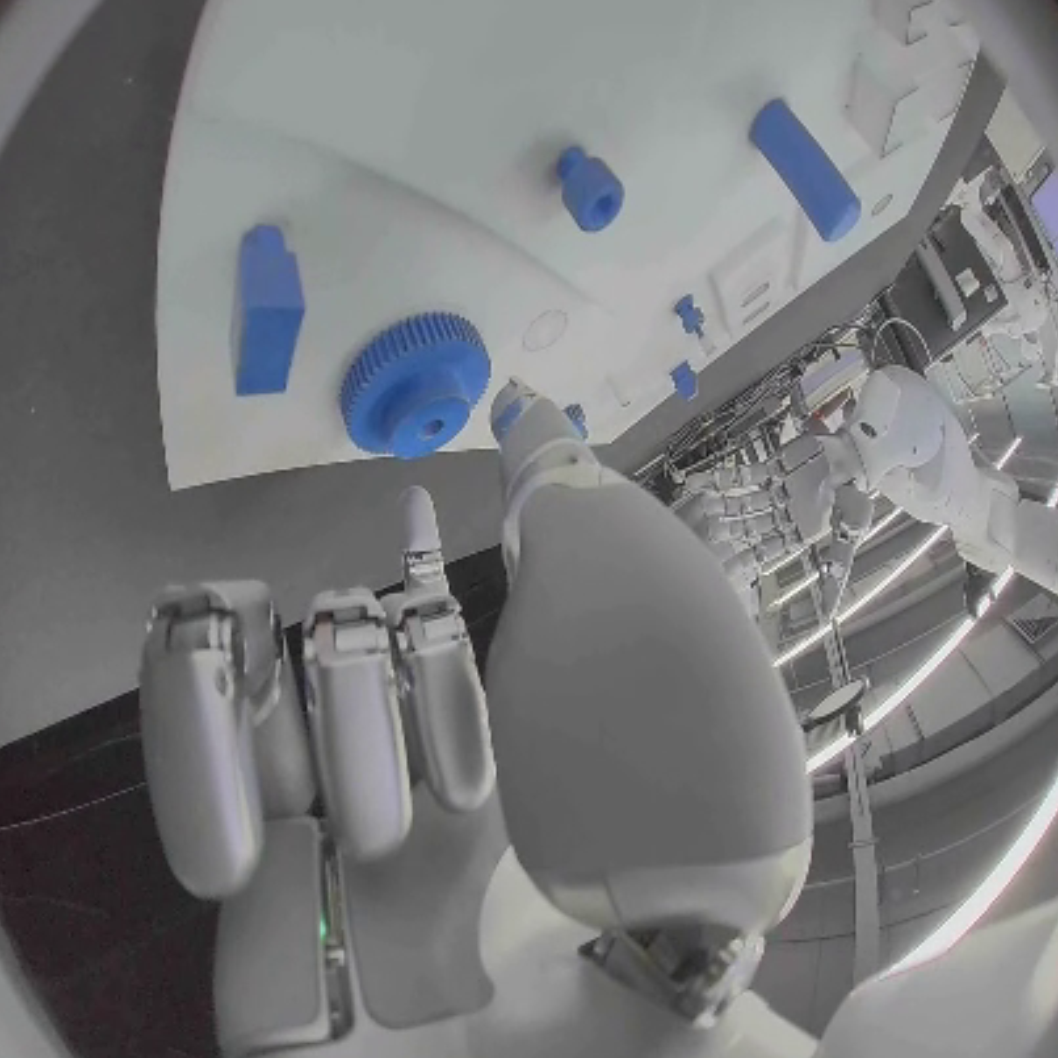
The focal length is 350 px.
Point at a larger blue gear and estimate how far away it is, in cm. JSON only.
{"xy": [413, 387], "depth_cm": 11.7}
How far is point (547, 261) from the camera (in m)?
0.096
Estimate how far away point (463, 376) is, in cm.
13.1
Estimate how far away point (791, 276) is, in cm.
18.2
